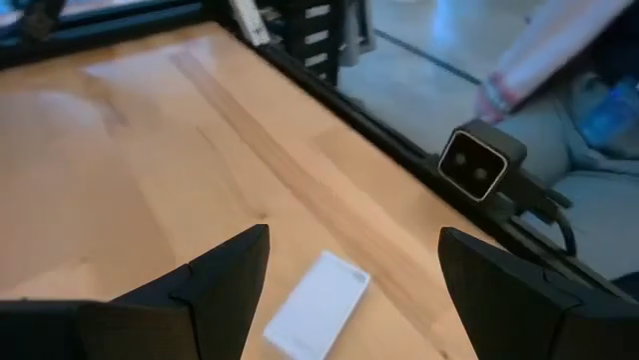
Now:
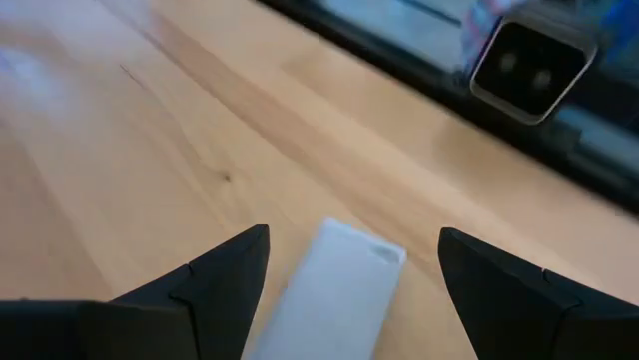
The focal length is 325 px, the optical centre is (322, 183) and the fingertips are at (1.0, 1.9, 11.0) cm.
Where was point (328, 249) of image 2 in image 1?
[321, 271]
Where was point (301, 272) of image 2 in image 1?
[299, 288]
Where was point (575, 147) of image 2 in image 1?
[508, 220]
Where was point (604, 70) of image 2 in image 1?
[521, 174]
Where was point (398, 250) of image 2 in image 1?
[366, 275]
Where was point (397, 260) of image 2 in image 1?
[364, 282]
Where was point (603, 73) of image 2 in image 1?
[521, 175]
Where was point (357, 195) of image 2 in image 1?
[348, 237]
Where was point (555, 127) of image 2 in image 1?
[495, 206]
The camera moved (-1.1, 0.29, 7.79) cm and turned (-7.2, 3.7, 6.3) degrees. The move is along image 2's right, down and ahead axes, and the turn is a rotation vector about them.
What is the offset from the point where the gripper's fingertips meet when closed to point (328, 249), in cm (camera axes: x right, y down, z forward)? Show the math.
Match in image 1: (321, 271)
Lens distortion: small
Without the rotation = (321, 271) rotated by (7.2, -3.7, -6.3) degrees = (308, 229)
Shift in x = 308 - 328 = -20 px
Pixels from centre = 308 - 322 = -14 px
Depth = (focal length * move right - pixels from centre * move ahead) / shift = (325 * (-1.1) - (-14) * 7.79) / (-20) = (-357.5 - (-109.06)) / (-20) = -248.44 / (-20) = 12.4 cm
Right of the camera = (x - centre x) * depth / focal length = (328 - 322) * 12.4 / 325 = 0.2 cm
Down from the camera = (y - centre y) * depth / focal length = (249 - 183) * 12.4 / 325 = 2.5 cm
Offset = (right, down, depth) - fingertips = (0.2, 2.5, 12.4) - (1.0, 1.9, 11.0) = (-0.8, 0.6, 1.4) cm
Would the fingertips close on that exact spot? maybe
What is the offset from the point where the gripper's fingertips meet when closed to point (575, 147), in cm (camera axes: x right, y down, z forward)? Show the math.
Match in image 1: (508, 220)
Lens distortion: small
Without the rotation = (508, 220) rotated by (7.2, -3.7, -6.3) degrees = (481, 160)
Shift in x = 481 - 575 = -94 px
Pixels from centre = 481 - 322 = 159 px
Depth = (focal length * move right - pixels from centre * move ahead) / shift = (325 * (-1.1) - 159 * 7.79) / (-94) = (-357.5 - 1238.61) / (-94) = -1596.11 / (-94) = 17.0 cm
Right of the camera ≈ 13.5 cm
Down from the camera ≈ -1.9 cm
Offset = (right, down, depth) - fingertips = (13.5, -1.9, 17.0) - (1.0, 1.9, 11.0) = (12.5, -3.8, 6.0) cm
Would the fingertips close on that exact spot? no
